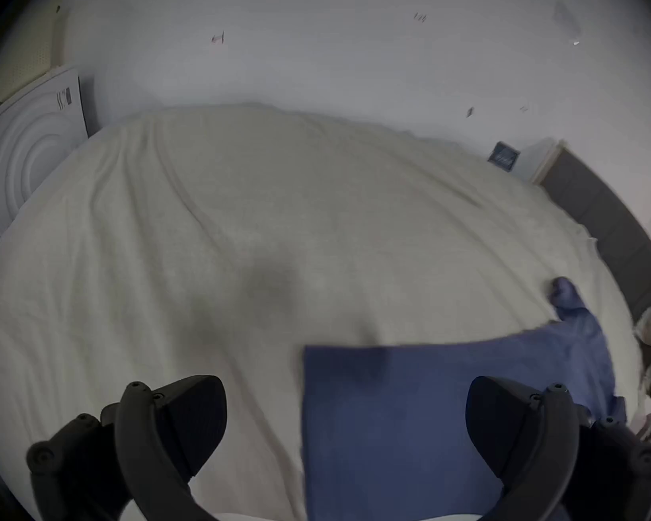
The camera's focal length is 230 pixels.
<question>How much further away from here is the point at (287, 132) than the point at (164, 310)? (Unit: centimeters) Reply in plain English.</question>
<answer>Roughly 29.0 centimeters.</answer>
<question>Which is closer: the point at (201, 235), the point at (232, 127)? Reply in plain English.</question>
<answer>The point at (201, 235) is closer to the camera.</answer>
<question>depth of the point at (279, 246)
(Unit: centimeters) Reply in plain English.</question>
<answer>23.8 centimeters from the camera.</answer>
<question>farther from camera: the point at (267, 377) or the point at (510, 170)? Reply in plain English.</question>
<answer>That would be the point at (510, 170).</answer>
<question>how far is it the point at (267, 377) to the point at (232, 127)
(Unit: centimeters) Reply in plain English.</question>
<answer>~51.6 centimeters</answer>
